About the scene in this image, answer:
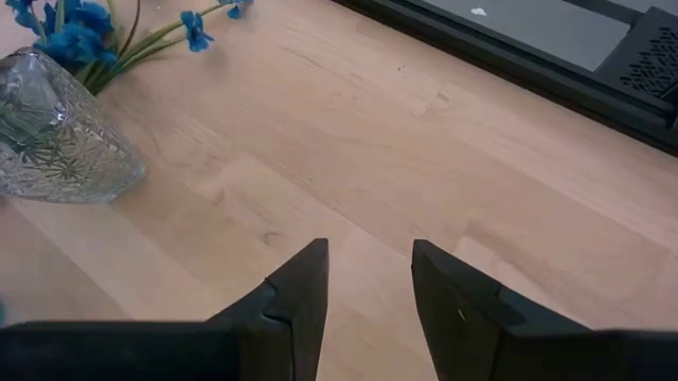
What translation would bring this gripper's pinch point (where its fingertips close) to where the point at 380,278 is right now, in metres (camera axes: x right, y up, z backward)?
(0.015, -0.039, -0.116)

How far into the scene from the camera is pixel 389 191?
0.244 m

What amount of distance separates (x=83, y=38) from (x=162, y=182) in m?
0.145

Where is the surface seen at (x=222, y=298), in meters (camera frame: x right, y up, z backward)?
(-0.081, -0.074, -0.233)

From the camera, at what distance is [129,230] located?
0.846ft

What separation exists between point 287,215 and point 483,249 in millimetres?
136

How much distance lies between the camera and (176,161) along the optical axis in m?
0.273

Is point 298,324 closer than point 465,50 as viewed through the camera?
Yes

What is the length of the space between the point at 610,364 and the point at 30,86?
0.850 feet

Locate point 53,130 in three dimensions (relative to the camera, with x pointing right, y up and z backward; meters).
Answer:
(-0.160, 0.034, -0.187)

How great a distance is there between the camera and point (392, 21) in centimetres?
29.1

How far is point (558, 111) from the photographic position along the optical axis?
24.7cm

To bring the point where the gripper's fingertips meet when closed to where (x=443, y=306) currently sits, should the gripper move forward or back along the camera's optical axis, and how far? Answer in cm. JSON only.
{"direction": "back", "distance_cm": 2.8}

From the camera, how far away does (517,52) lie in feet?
0.820

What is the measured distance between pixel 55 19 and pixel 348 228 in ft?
1.047

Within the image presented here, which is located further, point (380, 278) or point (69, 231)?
point (69, 231)

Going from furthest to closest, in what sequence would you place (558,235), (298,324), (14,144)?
(558,235), (14,144), (298,324)

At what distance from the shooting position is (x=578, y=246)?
0.216 metres

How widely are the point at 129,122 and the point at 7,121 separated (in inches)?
4.58

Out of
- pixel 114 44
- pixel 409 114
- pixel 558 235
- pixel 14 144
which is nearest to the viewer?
pixel 14 144

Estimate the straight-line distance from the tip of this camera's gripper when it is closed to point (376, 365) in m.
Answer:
0.133

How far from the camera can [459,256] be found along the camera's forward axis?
0.223 meters

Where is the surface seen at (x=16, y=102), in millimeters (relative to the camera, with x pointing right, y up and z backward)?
(-172, 47, -179)

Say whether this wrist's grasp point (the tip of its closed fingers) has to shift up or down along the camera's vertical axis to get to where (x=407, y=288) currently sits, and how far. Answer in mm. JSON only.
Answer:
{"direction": "down", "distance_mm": 44}

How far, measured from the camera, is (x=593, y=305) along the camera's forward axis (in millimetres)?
204

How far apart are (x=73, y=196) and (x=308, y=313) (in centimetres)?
23.5
